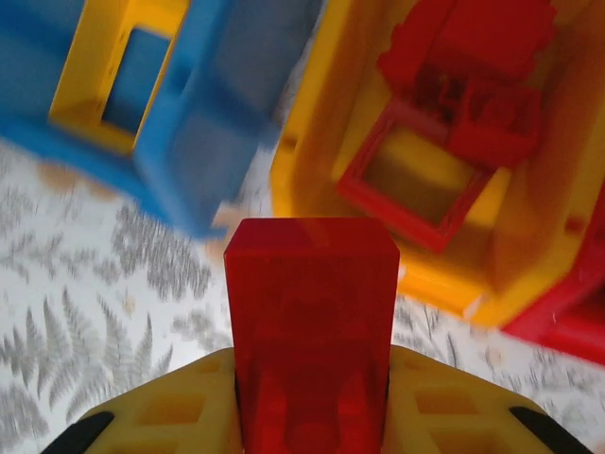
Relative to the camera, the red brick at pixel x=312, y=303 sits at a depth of 64 mm.
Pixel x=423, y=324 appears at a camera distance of 220 mm.
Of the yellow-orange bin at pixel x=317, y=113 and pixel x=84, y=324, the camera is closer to the yellow-orange bin at pixel x=317, y=113.
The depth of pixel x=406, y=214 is 187 mm.
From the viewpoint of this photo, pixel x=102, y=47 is 238 mm away.
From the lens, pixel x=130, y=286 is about 261 mm away.
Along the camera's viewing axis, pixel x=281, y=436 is 70 mm out.
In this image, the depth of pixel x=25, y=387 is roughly 283 mm.
